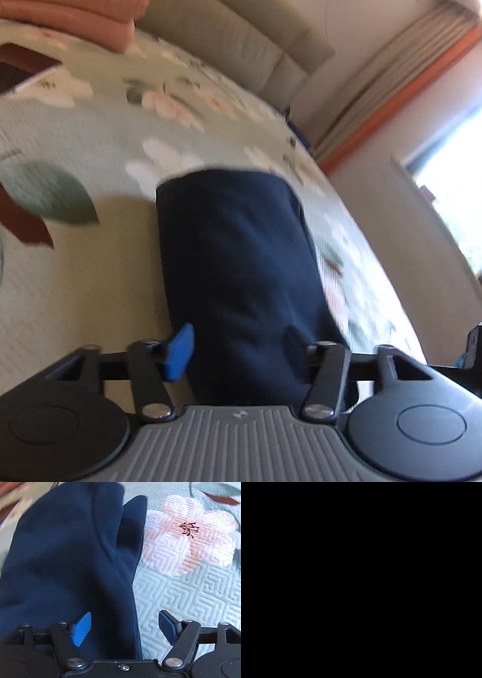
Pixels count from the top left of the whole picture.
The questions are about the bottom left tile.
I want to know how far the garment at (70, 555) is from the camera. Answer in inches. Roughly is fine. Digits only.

9

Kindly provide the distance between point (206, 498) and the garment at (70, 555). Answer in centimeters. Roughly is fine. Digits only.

31

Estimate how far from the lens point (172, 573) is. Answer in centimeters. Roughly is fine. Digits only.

25

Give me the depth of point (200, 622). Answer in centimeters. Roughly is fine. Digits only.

20

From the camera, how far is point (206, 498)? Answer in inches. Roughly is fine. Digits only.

12

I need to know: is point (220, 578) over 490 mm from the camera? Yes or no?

No.

